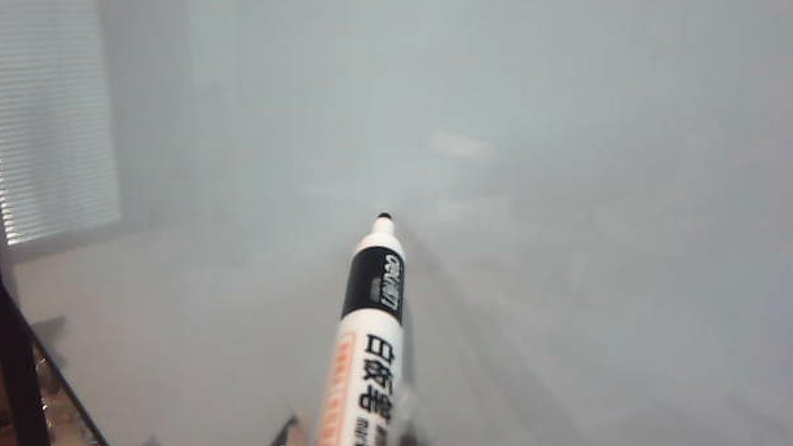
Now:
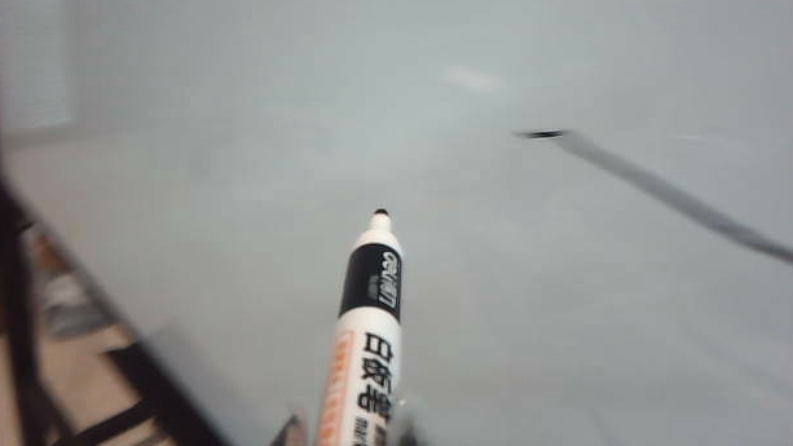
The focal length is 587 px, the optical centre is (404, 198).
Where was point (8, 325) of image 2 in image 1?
[20, 443]
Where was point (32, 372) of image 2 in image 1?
out of view
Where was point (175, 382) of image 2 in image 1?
out of view
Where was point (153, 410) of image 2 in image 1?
out of view
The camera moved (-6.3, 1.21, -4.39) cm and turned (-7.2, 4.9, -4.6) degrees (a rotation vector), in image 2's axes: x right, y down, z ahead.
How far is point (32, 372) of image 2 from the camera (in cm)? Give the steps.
Match in image 1: out of view, so can't triangulate
Estimated depth ≈ 95.7 cm
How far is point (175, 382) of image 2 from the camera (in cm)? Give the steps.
Match in image 1: out of view, so can't triangulate
Estimated depth ≈ 55.7 cm
